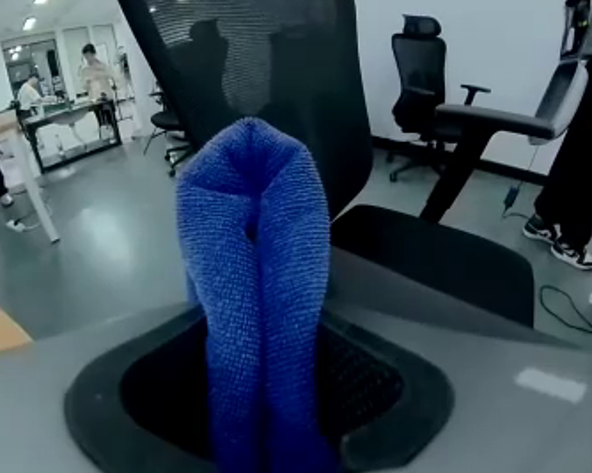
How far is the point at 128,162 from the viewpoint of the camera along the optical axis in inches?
84.28

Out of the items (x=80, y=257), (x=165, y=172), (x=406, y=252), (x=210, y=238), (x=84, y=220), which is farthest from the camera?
(x=165, y=172)

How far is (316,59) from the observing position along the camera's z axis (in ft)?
1.30

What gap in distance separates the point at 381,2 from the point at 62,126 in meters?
3.47

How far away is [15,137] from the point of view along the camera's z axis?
2.713 feet

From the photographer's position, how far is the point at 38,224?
135.6 cm

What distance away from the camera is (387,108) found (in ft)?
6.89

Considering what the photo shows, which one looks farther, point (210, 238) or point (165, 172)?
point (165, 172)

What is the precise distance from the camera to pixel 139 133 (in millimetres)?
2685

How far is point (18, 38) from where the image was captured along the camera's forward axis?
8.288 feet

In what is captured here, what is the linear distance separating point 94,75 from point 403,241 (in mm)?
3476

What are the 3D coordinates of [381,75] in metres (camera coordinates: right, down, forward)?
(0.767, -1.305, 1.949)

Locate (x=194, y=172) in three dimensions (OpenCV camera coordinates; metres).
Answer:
(-0.037, -0.023, 0.090)

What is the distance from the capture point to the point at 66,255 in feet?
3.90

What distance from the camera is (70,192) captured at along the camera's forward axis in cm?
169.9

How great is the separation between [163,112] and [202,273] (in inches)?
87.99

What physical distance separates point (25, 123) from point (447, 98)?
388.7 centimetres

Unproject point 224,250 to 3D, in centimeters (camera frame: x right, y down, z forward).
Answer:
(-2.3, 0.5, 8.5)

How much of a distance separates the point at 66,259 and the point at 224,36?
1530 millimetres

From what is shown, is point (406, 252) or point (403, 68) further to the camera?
point (403, 68)

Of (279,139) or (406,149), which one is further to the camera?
(406,149)

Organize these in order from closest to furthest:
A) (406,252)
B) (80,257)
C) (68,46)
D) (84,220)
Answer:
(406,252)
(80,257)
(84,220)
(68,46)

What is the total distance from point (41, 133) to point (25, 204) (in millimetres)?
1159
